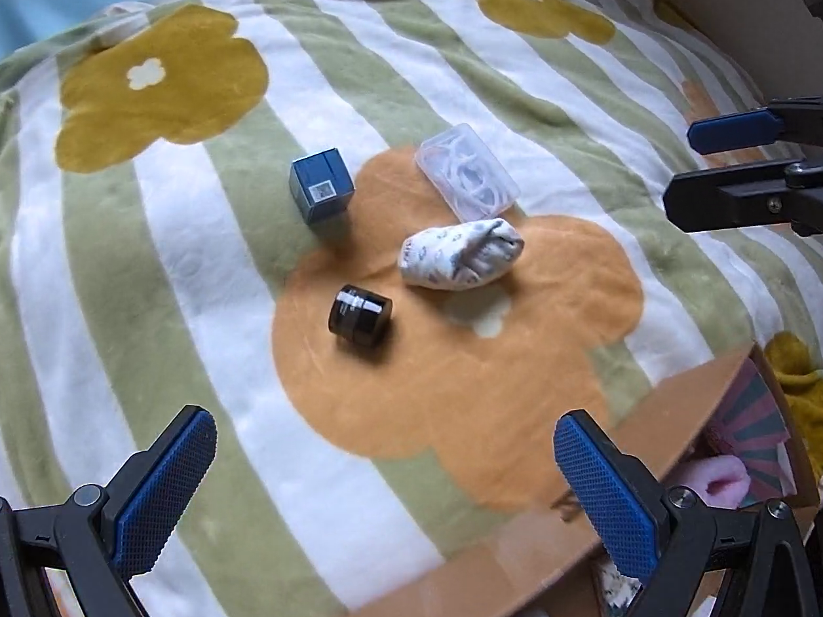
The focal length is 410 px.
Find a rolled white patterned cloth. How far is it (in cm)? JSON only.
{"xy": [462, 257], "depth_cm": 25.1}
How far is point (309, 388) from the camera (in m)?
0.255
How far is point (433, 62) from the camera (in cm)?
39.3
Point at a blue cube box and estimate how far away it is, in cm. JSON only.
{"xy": [320, 190], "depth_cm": 26.6}
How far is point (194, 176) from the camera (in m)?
0.293
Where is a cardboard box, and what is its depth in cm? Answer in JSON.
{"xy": [517, 558], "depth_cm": 16.2}
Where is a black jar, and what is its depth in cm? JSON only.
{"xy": [359, 315], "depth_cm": 25.4}
